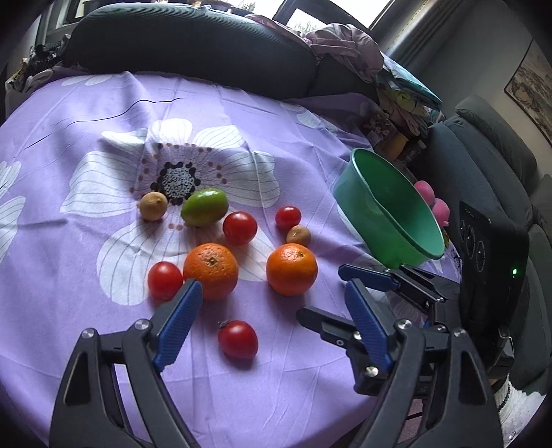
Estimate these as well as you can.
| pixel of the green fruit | (204,207) |
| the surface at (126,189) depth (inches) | 6.5 |
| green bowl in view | Yes. |
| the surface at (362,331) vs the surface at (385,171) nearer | surface at (362,331) |
